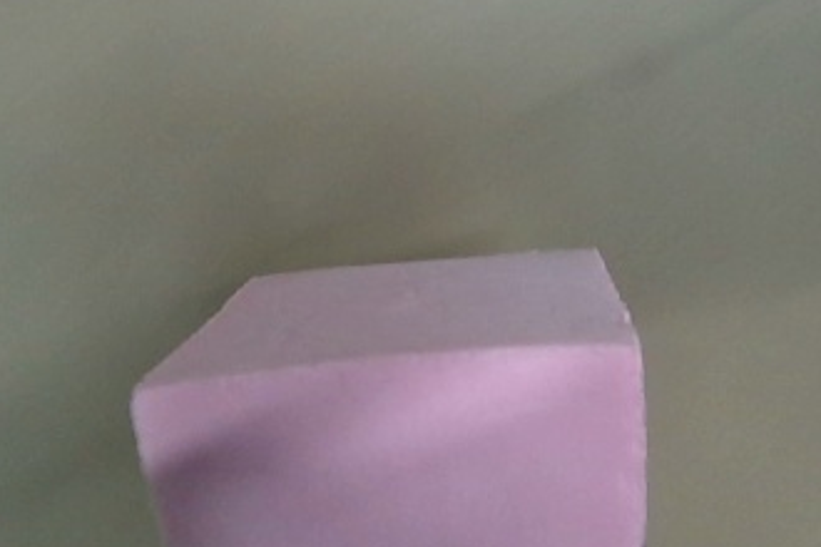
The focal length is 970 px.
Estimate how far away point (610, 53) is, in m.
0.243
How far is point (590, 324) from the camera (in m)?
0.123
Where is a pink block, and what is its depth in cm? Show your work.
Position in the image: (391, 453)
Edge pixels: (169, 545), (643, 515)
Size in pixels = √((643 − 169)² + (545 − 515)²) = 475 px
Real size ≈ 5.9 cm
Distance from the camera = focal length × real size / size in pixels = 970 × 5.9 / 475 = 12.0 cm
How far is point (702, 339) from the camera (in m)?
0.260
